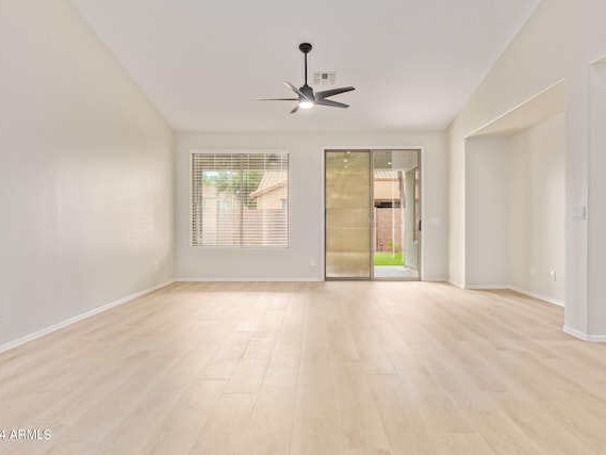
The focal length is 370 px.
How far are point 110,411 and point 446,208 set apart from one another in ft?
20.1

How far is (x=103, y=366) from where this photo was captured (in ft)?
9.17

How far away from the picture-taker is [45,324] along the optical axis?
3.71m

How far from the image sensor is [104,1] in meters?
4.12

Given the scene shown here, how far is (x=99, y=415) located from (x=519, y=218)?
5906mm

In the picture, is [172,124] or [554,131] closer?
[554,131]

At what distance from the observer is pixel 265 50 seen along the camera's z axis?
4772mm

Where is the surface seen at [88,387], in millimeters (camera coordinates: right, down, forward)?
(-1349, 1009, 2413)

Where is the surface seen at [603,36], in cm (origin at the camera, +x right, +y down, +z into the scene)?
(252, -160, 303)

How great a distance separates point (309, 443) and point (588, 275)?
297 cm

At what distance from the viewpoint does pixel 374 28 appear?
4.35m

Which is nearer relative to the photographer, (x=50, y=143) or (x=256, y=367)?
(x=256, y=367)

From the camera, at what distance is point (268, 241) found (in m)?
7.04

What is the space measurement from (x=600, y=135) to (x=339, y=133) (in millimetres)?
4338

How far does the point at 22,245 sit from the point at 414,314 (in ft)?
13.1

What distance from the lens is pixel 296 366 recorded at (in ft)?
8.91

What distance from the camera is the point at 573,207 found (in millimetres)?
3400

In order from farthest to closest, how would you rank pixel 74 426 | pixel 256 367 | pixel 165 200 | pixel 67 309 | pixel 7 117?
pixel 165 200 > pixel 67 309 > pixel 7 117 > pixel 256 367 > pixel 74 426

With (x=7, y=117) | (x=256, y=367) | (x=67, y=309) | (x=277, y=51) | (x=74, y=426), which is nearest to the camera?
(x=74, y=426)

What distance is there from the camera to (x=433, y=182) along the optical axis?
6.83 m

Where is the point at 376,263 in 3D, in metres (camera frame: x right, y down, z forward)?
(1.42, 0.70, 7.14)

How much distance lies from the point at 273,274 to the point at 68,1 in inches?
189

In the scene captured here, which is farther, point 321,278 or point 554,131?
point 321,278
